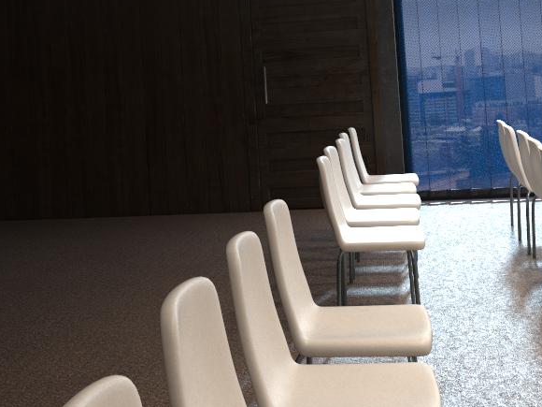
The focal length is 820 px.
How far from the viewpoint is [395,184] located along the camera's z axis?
645 centimetres

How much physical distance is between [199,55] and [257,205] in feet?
5.43

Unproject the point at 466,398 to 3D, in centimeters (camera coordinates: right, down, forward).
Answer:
(80, 77, 356)

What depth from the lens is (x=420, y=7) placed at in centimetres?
821

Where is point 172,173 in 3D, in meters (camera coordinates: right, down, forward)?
(-1.03, -0.32, 8.70)

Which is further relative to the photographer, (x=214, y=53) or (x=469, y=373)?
(x=214, y=53)

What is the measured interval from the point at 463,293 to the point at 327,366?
268 centimetres

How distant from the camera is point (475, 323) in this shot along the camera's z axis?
14.8 feet

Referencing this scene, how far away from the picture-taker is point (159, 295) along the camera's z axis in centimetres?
553

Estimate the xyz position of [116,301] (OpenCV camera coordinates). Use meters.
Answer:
(-0.98, 0.60, 5.43)

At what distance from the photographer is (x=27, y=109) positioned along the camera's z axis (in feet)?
29.1

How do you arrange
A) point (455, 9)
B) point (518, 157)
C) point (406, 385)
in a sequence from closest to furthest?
1. point (406, 385)
2. point (518, 157)
3. point (455, 9)

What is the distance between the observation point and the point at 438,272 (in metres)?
5.62

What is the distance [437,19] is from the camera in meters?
8.24

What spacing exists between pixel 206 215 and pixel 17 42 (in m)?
2.79

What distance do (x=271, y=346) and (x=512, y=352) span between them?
1904 millimetres

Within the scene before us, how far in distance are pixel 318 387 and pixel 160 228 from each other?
564 centimetres

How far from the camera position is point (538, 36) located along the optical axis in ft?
26.5

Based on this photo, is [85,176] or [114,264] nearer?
[114,264]

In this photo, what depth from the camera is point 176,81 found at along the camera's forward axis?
8545 mm

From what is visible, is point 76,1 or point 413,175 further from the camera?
point 76,1

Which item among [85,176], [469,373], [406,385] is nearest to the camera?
[406,385]

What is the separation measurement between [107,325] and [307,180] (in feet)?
12.8
